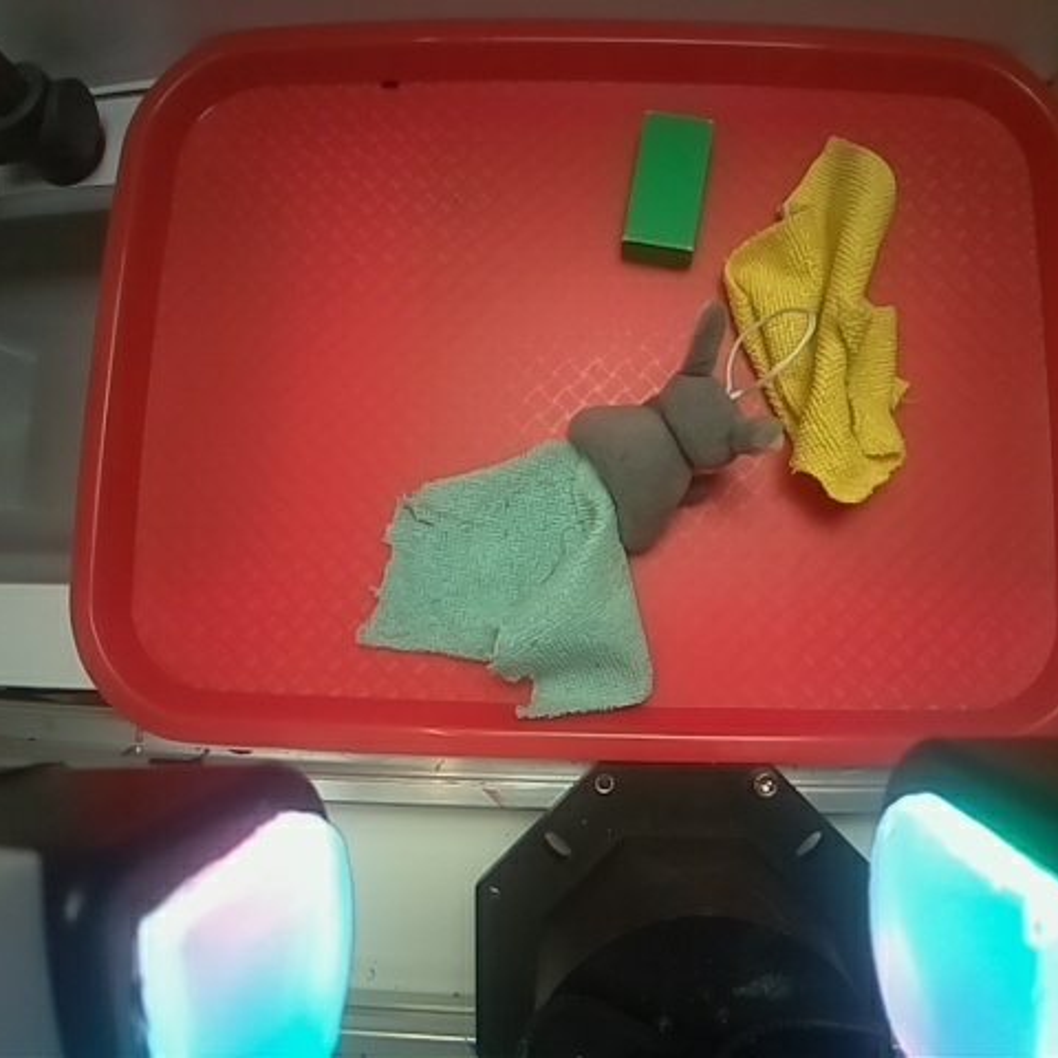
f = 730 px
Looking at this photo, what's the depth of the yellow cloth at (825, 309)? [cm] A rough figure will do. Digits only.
27
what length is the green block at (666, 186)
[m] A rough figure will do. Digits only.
0.06
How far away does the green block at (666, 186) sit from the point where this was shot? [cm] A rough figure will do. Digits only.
29
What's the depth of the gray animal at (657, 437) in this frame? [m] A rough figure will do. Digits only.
0.26
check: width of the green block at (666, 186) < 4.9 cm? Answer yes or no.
yes
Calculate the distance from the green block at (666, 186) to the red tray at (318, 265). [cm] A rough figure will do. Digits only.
15
